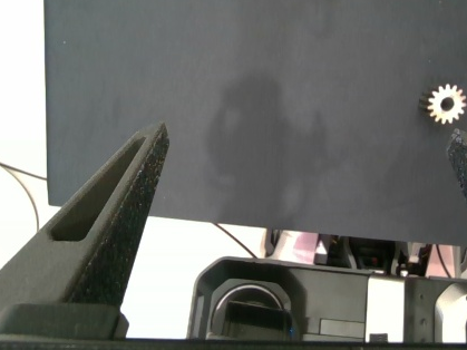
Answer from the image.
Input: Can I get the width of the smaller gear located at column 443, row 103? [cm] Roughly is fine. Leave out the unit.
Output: 4
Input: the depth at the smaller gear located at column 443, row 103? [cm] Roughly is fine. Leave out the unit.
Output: 40
